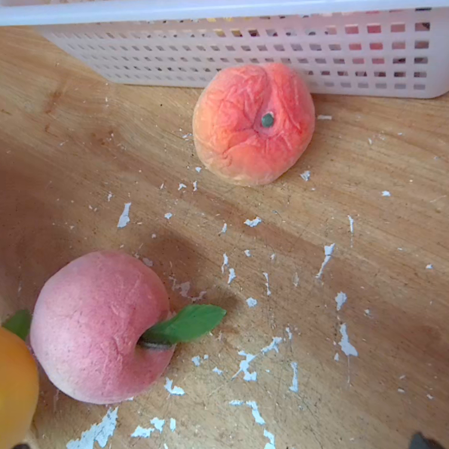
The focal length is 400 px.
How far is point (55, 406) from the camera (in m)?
0.260
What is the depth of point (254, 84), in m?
0.217
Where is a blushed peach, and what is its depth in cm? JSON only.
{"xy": [253, 124], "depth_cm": 21.9}
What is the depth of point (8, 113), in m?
0.408
